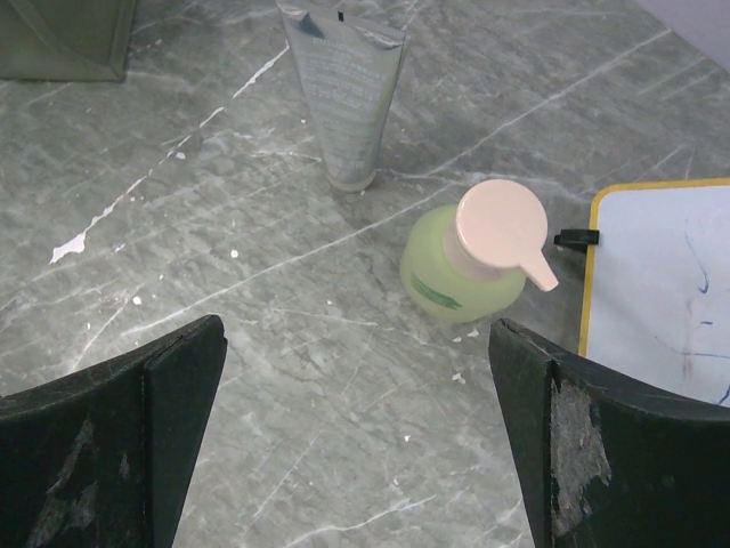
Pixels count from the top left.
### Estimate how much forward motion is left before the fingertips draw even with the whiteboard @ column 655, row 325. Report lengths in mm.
Approx. 108mm.

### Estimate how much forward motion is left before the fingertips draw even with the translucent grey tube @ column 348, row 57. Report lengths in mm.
Approx. 179mm.

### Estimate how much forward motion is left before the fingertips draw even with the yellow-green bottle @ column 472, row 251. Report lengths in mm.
Approx. 70mm.

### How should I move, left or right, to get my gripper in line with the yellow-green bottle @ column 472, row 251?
Right.

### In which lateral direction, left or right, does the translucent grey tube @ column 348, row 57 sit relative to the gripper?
Left.

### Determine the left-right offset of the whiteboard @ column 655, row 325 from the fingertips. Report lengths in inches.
8.9in to the right.

